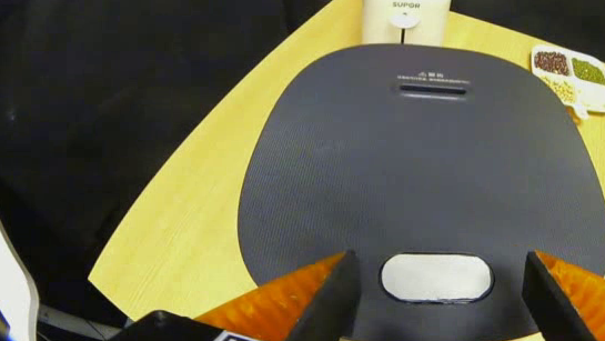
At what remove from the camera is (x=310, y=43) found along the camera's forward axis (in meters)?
0.53

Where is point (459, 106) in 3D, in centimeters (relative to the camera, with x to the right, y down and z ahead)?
(9.8, -4.6, 20.3)

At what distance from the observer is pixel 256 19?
0.80 metres

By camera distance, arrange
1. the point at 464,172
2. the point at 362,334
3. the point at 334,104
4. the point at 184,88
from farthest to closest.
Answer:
the point at 184,88
the point at 334,104
the point at 464,172
the point at 362,334

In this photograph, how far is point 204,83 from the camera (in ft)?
2.75

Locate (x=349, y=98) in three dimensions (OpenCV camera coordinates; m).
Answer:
(0.029, -0.053, 0.225)

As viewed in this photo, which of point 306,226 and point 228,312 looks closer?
point 228,312

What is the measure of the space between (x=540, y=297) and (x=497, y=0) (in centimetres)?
66.6

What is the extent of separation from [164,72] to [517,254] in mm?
787

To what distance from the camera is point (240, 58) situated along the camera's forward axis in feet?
2.80

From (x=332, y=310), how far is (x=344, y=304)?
0.50 inches

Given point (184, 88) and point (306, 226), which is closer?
point (306, 226)

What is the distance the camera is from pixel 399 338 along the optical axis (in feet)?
0.46

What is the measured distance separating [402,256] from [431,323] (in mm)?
39

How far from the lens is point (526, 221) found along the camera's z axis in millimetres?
153

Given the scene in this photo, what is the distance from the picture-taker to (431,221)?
6.58 inches

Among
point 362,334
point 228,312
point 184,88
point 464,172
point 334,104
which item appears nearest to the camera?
point 228,312

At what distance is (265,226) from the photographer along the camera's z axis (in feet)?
0.61

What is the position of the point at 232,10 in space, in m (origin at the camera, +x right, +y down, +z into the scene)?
(-0.193, -0.391, 0.739)

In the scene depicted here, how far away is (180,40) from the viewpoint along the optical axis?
71.4cm

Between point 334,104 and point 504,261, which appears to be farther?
point 334,104

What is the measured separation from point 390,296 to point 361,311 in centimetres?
1.6

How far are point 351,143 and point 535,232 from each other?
0.12 metres
